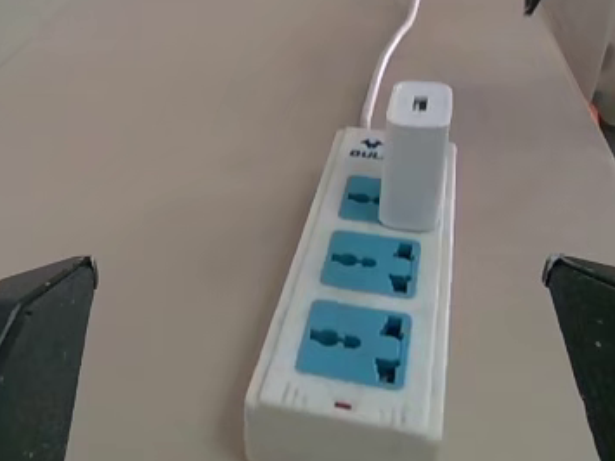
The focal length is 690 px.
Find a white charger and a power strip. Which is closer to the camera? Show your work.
White charger: at (418, 115), depth ≈ 25.8 cm
Power strip: at (345, 392), depth ≈ 20.2 cm
Depths: 20.2 < 25.8
Closer to the camera: power strip
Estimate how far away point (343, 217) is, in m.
0.270
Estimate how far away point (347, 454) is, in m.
0.205
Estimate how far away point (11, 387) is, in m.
0.070
